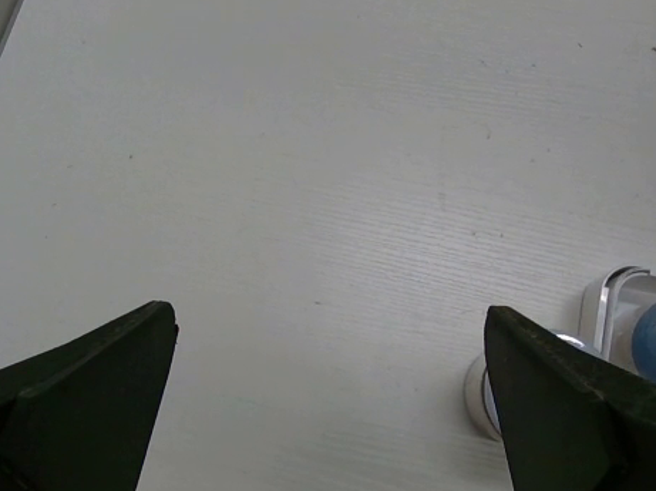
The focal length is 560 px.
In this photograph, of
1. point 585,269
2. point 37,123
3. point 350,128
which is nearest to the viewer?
point 585,269

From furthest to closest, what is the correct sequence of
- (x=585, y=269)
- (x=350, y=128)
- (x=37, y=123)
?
1. (x=37, y=123)
2. (x=350, y=128)
3. (x=585, y=269)

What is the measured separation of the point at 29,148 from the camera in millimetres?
439

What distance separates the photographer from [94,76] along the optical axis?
45.0 cm

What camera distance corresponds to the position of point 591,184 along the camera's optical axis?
38.0 cm

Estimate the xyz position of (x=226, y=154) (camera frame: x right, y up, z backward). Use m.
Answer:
(-0.074, 0.067, -0.417)

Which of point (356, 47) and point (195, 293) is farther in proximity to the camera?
point (356, 47)

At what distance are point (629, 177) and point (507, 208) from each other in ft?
0.288

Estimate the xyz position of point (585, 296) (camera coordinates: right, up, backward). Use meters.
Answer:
(0.167, -0.033, -0.355)

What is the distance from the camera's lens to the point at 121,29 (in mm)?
459

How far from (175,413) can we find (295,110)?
0.758 ft

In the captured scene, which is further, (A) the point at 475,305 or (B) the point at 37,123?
(B) the point at 37,123

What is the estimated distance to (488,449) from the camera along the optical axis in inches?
13.50

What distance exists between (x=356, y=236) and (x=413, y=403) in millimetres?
118

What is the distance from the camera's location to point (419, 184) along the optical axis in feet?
1.293

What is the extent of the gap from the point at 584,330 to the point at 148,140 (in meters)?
0.336

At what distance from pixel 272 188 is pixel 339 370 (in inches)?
5.42

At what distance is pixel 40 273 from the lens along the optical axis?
0.410 metres

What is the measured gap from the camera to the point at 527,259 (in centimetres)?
37.1

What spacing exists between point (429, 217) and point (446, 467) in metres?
0.164

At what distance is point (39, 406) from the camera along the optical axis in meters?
0.088

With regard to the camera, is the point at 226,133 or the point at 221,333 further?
the point at 226,133

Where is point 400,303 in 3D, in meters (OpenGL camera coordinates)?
(0.049, -0.039, -0.373)
